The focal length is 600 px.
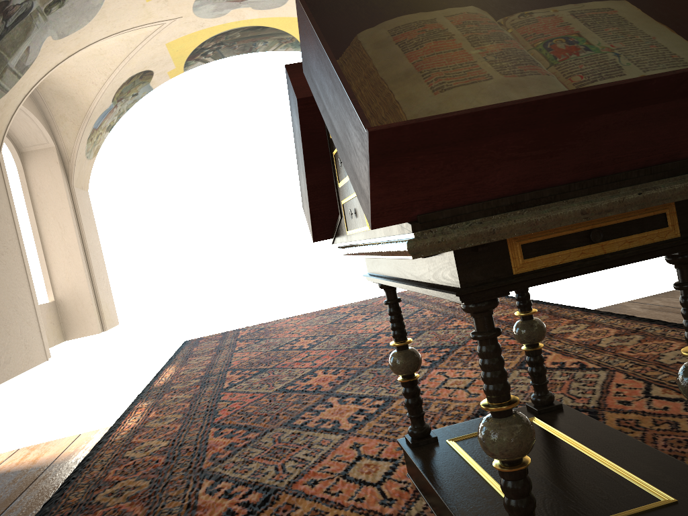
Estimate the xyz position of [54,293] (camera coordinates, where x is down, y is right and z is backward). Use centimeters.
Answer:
(66, -791, -1624)

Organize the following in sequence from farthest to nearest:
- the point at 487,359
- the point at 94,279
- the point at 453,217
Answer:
the point at 94,279
the point at 487,359
the point at 453,217

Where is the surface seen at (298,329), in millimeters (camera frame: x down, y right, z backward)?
(877, -667, -8759)

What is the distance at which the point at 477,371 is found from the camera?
176 inches

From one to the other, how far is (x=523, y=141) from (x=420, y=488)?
6.04 ft

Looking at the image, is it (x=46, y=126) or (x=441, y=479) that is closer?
(x=441, y=479)

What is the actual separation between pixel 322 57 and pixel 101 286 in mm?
17351

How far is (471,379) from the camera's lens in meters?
4.31

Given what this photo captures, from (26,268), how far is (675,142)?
507 inches

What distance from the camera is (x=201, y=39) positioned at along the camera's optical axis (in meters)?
16.6

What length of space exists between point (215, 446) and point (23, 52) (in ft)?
34.5

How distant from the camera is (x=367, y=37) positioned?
1533 millimetres

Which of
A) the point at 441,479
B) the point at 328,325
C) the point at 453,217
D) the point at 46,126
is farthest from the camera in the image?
the point at 46,126

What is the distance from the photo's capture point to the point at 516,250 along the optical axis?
1559mm

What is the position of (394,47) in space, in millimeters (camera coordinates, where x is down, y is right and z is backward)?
(-556, 125, -1489)

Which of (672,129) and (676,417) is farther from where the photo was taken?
(676,417)

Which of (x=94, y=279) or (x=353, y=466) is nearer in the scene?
(x=353, y=466)

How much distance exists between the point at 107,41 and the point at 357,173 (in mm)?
15085

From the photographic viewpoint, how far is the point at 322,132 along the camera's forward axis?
245 centimetres

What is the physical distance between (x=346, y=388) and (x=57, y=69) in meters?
13.5

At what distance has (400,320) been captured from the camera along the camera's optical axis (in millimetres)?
2771

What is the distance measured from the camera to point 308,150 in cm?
250

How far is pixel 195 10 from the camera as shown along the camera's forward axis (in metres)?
14.7
